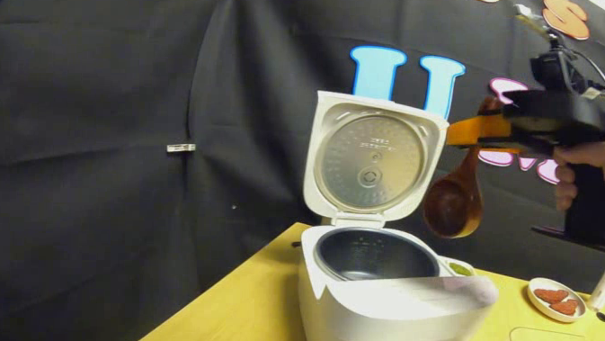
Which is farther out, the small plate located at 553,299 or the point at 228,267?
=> point at 228,267
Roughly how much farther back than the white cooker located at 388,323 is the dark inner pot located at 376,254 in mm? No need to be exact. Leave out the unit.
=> 285
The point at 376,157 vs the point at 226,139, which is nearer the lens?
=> point at 376,157
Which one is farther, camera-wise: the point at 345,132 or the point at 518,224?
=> point at 518,224
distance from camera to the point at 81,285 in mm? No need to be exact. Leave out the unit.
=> 571
